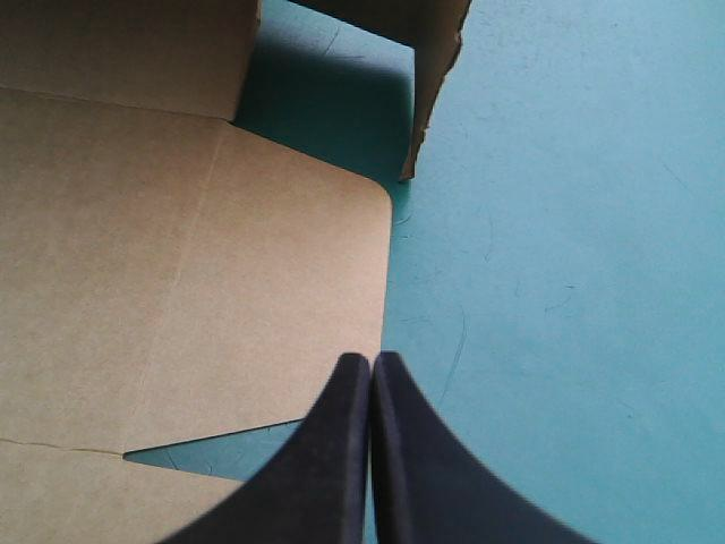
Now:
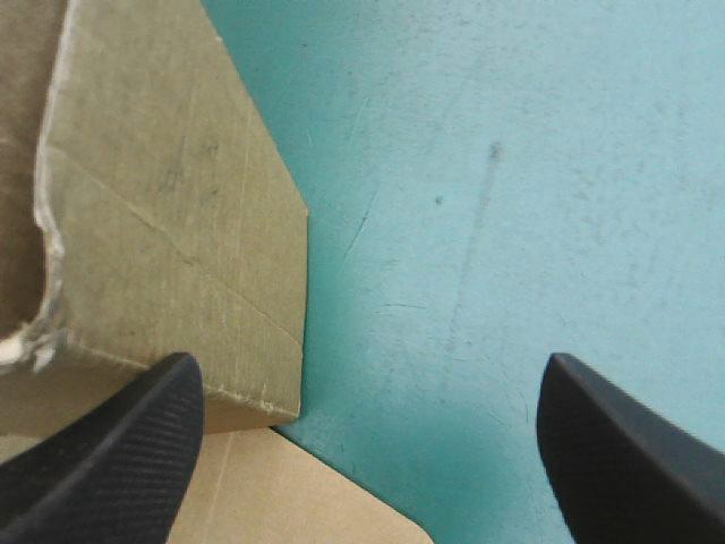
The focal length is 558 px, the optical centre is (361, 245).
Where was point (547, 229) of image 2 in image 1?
[470, 38]
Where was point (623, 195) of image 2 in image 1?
[516, 21]
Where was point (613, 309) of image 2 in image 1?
[520, 77]
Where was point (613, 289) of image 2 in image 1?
[518, 67]
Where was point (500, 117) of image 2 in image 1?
out of view
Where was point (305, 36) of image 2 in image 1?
out of view
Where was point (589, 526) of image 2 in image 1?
on the gripper
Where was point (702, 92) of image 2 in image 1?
out of view
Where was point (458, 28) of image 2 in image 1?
out of view
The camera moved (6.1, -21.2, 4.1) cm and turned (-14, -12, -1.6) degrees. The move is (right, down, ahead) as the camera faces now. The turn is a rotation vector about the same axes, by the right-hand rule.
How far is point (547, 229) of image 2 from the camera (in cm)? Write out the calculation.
Match in image 1: (470, 38)
Lens distortion: small
Without the rotation = (470, 38) rotated by (14, 12, 1.6) degrees = (634, -155)
Shift in y = -155 - 229 = -384 px
Pixels from centre = -155 - 245 = -400 px
Depth = (focal length * move down - pixels from centre * move ahead) / shift = (558 * (-21.2) - (-400) * 4.1) / (-384) = (-11829.6 - (-1640)) / (-384) = -10189.6 / (-384) = 26.5 cm
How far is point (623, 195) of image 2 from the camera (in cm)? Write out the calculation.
Match in image 1: (516, 21)
Lens distortion: small
Without the rotation = (516, 21) rotated by (14, 12, 1.6) degrees = (699, -185)
Shift in y = -185 - 195 = -380 px
Pixels from centre = -185 - 245 = -430 px
Depth = (focal length * move down - pixels from centre * move ahead) / shift = (558 * (-21.2) - (-430) * 4.1) / (-380) = (-11829.6 - (-1763)) / (-380) = -10066.6 / (-380) = 26.5 cm
